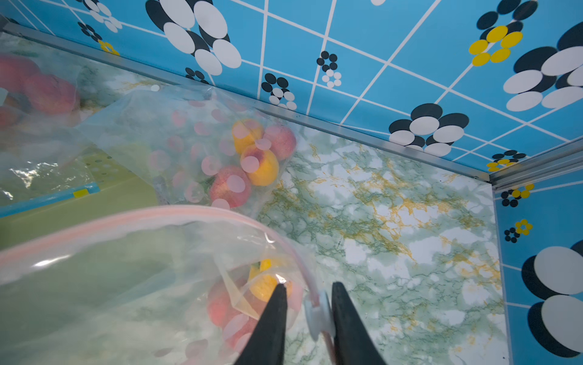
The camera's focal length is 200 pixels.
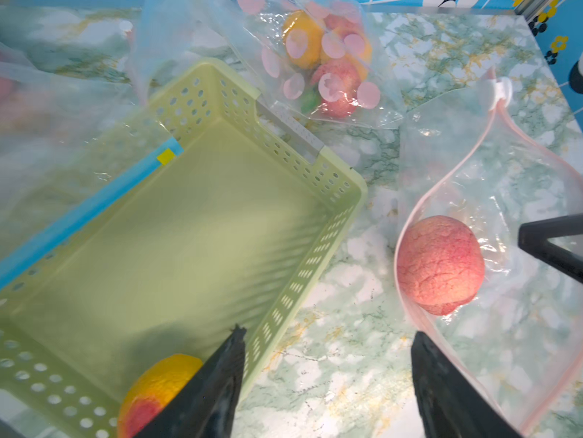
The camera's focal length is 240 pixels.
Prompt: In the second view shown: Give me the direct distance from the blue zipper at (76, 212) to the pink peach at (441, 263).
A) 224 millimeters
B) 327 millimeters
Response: B) 327 millimeters

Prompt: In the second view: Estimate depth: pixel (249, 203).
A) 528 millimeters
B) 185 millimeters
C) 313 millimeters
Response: C) 313 millimeters

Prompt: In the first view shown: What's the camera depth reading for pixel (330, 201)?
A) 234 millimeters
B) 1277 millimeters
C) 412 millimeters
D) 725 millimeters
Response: C) 412 millimeters

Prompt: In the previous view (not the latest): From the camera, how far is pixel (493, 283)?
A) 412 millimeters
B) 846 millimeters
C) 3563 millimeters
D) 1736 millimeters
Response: A) 412 millimeters

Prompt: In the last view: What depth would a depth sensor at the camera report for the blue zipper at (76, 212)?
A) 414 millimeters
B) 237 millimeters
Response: B) 237 millimeters

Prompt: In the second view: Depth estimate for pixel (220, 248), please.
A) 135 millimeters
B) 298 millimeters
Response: B) 298 millimeters

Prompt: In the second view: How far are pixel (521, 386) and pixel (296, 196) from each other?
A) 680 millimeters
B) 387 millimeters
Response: B) 387 millimeters

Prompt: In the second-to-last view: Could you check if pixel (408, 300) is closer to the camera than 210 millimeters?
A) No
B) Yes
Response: A) No

